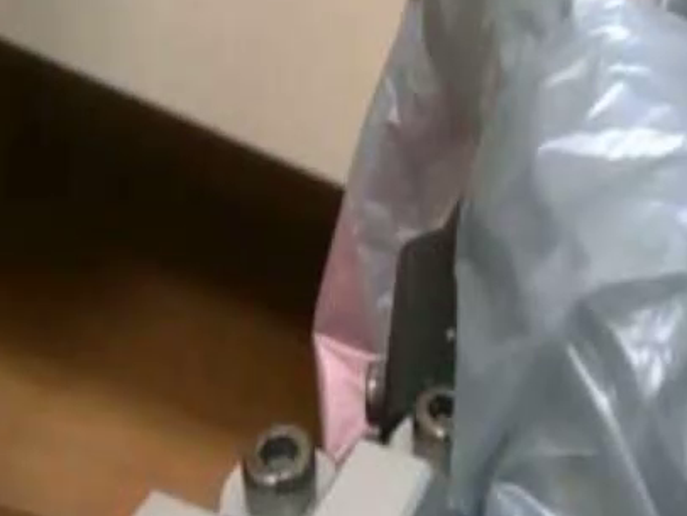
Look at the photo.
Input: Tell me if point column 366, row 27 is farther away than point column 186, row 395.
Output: No.
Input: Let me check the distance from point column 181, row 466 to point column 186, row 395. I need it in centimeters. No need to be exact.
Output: 5
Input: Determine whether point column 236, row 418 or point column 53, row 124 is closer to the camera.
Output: point column 236, row 418
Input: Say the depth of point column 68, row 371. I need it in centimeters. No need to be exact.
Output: 57
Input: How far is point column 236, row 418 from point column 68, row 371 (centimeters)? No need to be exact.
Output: 11
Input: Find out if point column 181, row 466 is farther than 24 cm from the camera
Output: Yes.
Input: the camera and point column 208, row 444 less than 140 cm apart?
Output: Yes.
